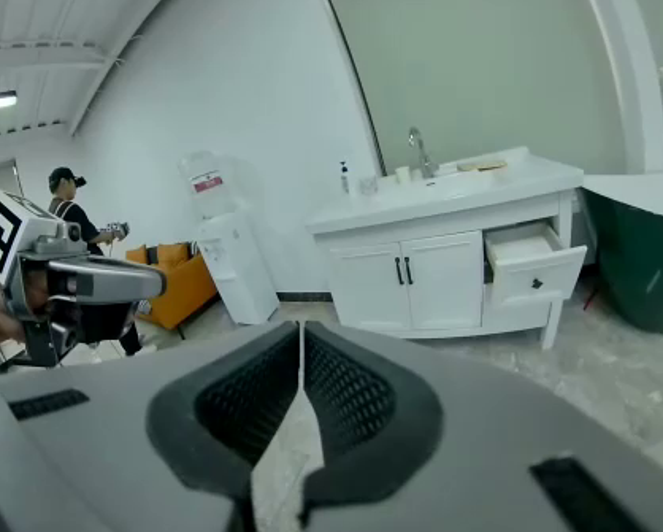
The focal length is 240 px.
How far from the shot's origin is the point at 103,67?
1236 millimetres

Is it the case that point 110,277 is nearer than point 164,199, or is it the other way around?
point 110,277

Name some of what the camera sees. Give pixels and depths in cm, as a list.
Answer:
- vanity (446, 213): 77.8 cm

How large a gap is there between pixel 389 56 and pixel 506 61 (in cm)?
65.5

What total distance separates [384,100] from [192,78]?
55.81 inches

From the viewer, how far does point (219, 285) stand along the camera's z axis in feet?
5.524

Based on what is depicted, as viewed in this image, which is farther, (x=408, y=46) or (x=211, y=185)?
(x=211, y=185)

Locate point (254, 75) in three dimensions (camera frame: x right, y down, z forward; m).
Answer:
(-0.461, -1.152, 1.116)

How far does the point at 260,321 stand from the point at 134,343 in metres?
1.097

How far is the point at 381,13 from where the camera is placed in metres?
0.862

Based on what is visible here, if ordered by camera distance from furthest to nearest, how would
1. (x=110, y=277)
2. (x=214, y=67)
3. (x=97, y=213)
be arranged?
(x=97, y=213), (x=214, y=67), (x=110, y=277)

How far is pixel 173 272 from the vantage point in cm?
170.6

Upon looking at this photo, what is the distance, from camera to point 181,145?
1.555 meters

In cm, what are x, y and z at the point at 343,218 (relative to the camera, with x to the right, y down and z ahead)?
(4.6, -17.6, 88.4)

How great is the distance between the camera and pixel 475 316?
964mm

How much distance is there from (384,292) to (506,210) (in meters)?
0.565

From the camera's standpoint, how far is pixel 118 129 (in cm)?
174.2

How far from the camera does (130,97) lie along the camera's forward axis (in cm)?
148.6
